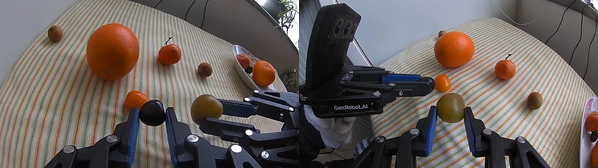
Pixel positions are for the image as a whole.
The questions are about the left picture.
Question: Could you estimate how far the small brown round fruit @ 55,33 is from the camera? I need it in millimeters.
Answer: Around 170 millimeters.

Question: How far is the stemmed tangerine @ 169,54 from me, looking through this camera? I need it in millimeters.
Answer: Maybe 215 millimeters.

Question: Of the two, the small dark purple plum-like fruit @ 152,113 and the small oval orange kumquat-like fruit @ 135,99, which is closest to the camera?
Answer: The small dark purple plum-like fruit.

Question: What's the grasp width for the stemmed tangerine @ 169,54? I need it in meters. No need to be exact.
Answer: Approximately 0.03 meters.

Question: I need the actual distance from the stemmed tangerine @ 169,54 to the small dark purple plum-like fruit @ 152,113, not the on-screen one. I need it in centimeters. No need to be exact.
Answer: Around 12 centimeters, point to point.

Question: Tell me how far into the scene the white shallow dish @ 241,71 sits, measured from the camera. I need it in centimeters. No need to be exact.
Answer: Close to 27 centimeters.

